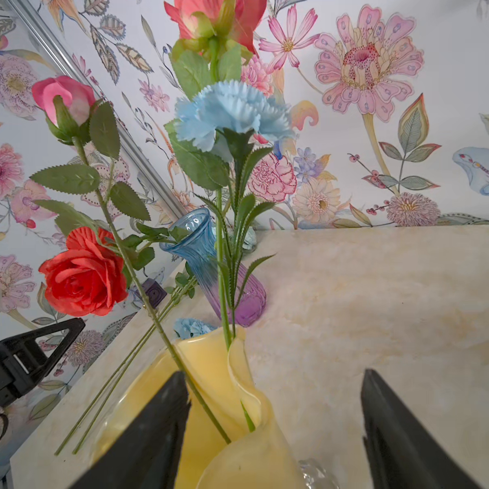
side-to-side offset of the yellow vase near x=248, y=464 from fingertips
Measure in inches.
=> 0.6 inches left
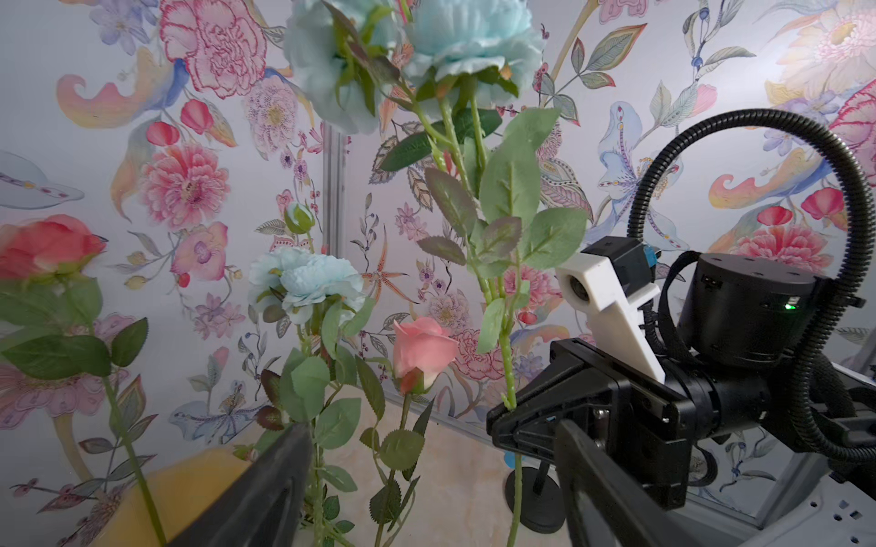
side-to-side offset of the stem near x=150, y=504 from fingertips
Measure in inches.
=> 11.6 inches left
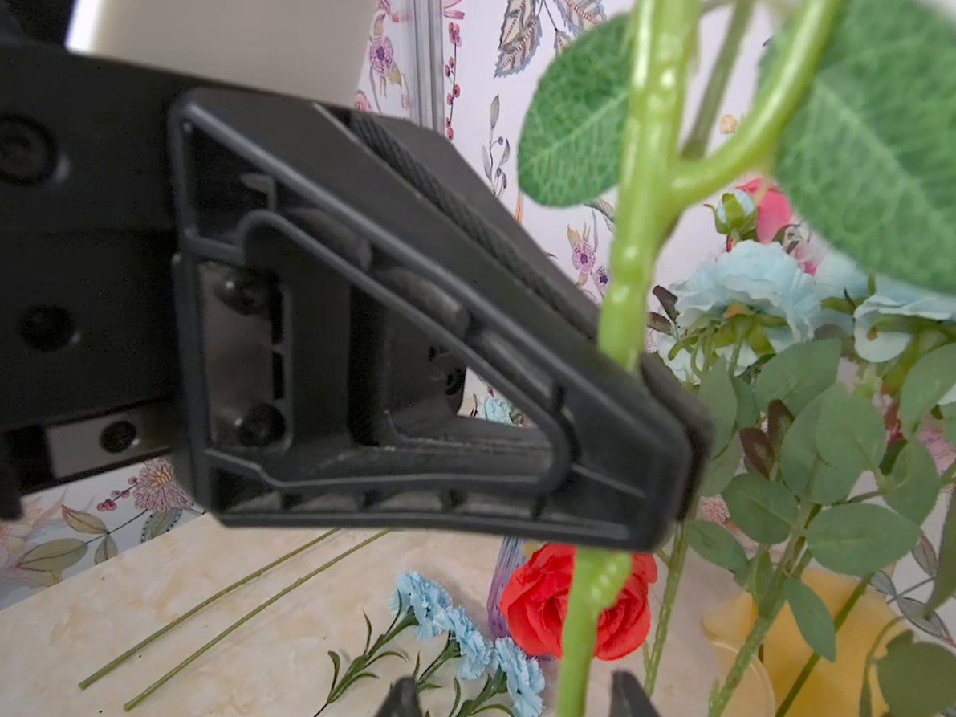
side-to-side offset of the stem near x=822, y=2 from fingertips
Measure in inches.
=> 1.3 inches right
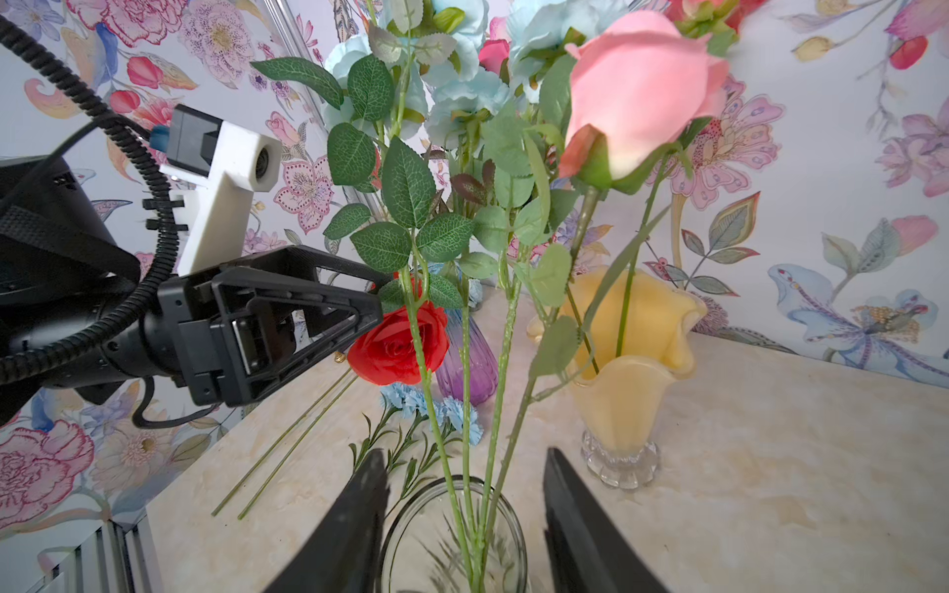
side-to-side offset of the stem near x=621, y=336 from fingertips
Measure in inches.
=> 6.7 inches right
